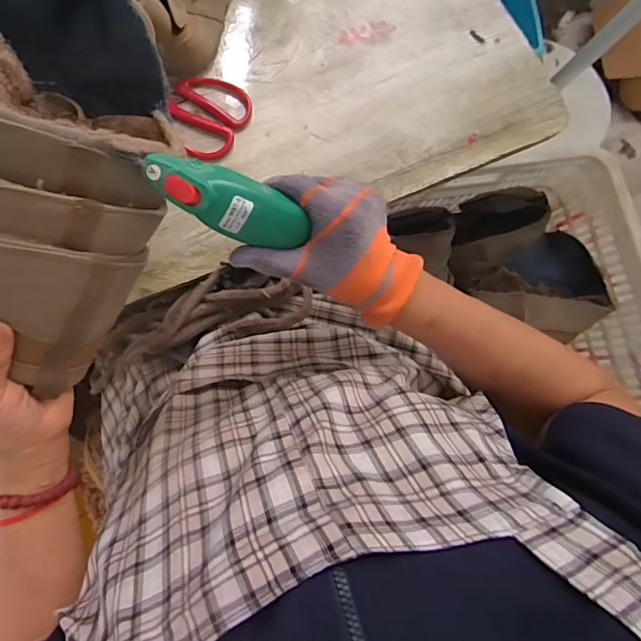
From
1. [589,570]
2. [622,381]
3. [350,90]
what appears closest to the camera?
[589,570]

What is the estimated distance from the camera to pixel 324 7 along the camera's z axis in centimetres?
58.4

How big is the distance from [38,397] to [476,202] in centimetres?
86.9

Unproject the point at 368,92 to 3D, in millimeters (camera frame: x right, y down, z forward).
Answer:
(57, -280, 565)

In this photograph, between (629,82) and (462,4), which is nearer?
(462,4)

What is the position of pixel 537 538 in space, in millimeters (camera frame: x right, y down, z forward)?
(99, 100, 263)

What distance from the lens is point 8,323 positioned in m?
0.278

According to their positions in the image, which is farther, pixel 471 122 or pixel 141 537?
pixel 471 122

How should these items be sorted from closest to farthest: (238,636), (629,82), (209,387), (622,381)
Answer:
(238,636) < (209,387) < (622,381) < (629,82)

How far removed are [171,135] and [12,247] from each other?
17.0 cm

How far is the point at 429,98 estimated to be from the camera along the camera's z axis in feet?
1.931

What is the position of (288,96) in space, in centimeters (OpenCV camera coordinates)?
(-4.0, -27.7, 55.8)

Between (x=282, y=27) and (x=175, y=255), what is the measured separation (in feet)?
1.082

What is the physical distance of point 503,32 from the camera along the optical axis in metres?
0.609

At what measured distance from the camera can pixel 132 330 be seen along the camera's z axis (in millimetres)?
502

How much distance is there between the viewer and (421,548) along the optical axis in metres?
0.250

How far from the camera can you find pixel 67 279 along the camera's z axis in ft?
0.932

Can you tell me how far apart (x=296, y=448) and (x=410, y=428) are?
0.074m

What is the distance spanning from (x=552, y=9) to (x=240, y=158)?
1139 millimetres

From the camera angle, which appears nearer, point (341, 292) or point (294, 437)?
point (294, 437)

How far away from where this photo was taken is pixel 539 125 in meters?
0.585

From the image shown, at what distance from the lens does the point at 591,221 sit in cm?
90.3

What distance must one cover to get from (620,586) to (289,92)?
530 millimetres
